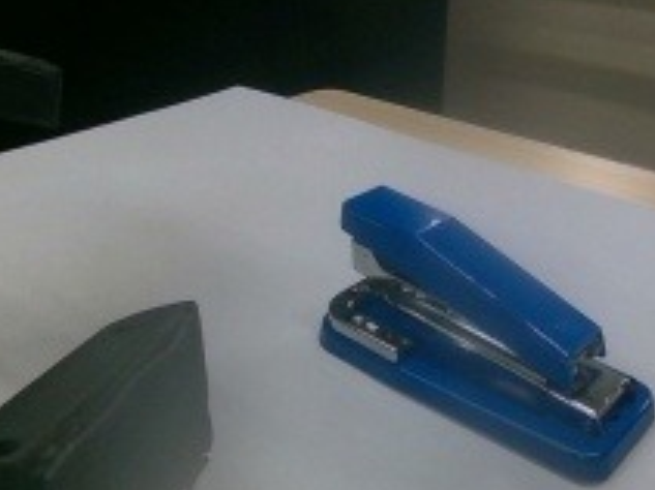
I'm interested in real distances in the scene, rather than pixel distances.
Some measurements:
1. Between the spot at (299, 159) and the spot at (187, 193), how far is it? Reply in plain English.
Roughly 7.9cm in a straight line.
2. How far from the camera would you say the spot at (619, 72) is? Reply in plain English.
It's about 140.0cm away.
3. In this photo, does the spot at (299, 159) lie less than 80cm from the point the shot was taken from?
yes
4. camera distance: the spot at (613, 91) less than the spot at (513, 119)?
yes
5. For this image, is the camera closer to the spot at (551, 358) or not, when compared with the spot at (187, 193)?
yes
6. Estimate depth: the spot at (218, 274). Reply in plain English.
I'd estimate 34.7cm.
